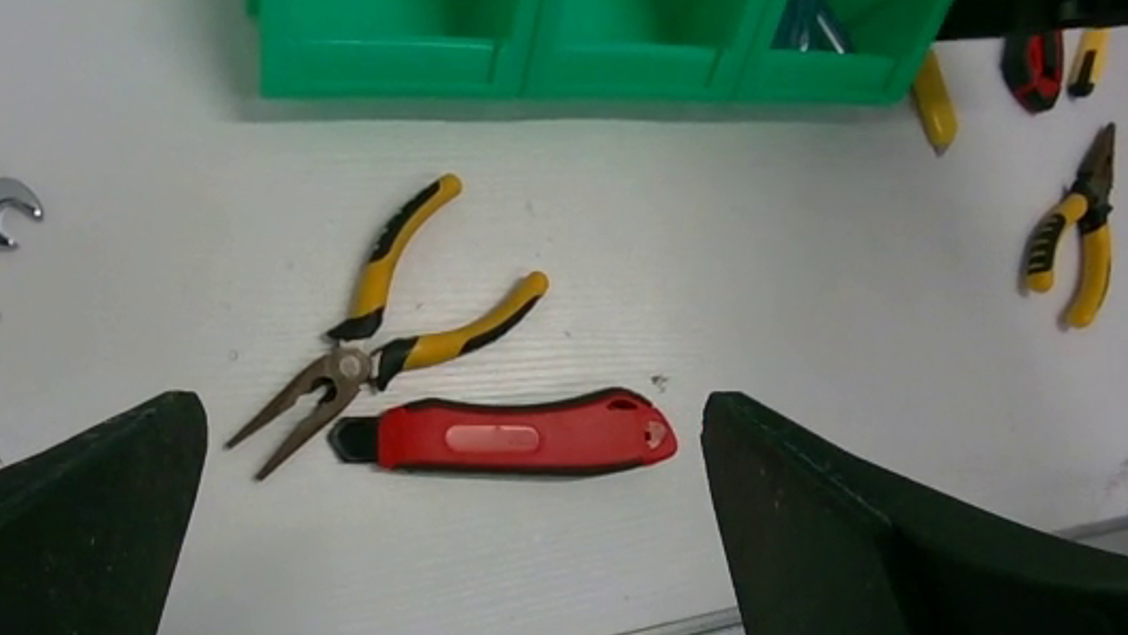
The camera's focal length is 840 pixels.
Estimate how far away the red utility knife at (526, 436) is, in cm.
38.8
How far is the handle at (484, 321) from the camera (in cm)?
39.8
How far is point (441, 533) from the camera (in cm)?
36.7
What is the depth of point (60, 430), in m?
0.325
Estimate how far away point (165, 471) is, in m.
0.133
